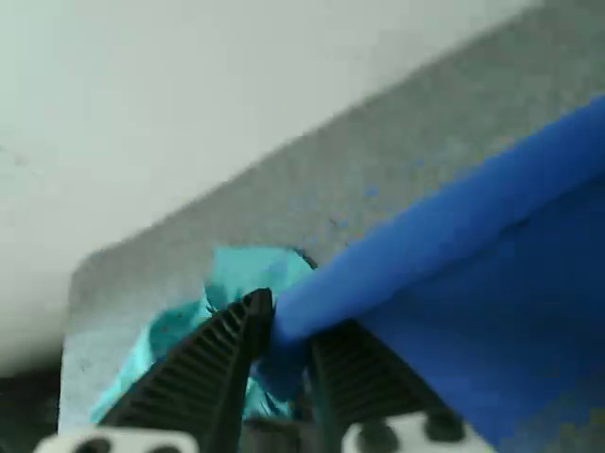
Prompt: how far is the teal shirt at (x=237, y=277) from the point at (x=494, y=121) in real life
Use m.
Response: 0.307

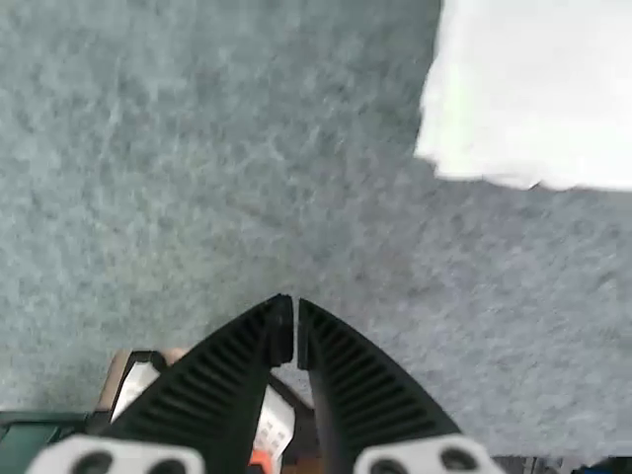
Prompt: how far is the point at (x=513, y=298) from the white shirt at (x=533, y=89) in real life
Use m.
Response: 0.108

